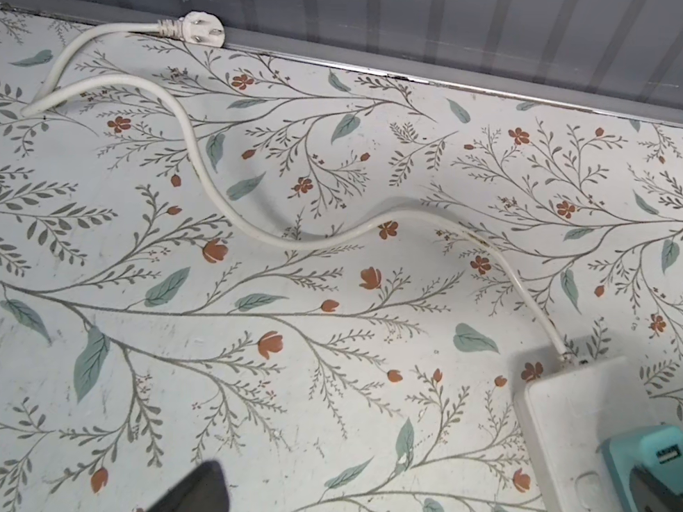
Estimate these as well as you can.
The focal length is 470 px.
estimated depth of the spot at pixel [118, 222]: 14.3 inches.
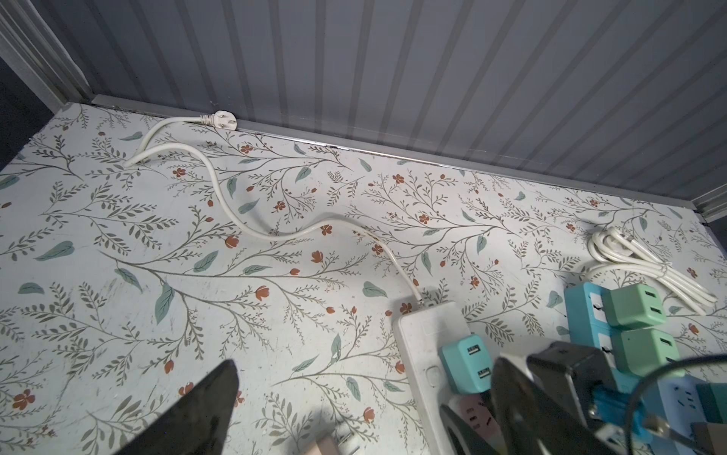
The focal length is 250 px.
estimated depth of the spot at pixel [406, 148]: 18.9 inches.
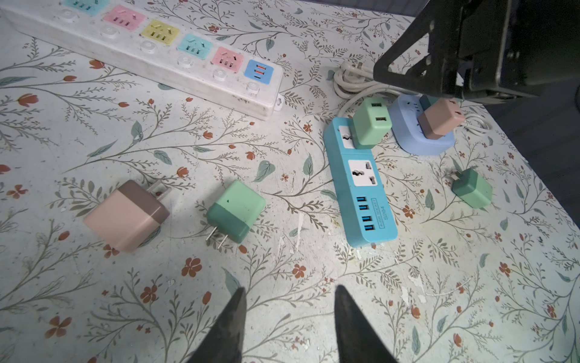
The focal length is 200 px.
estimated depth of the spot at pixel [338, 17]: 17.8 inches.
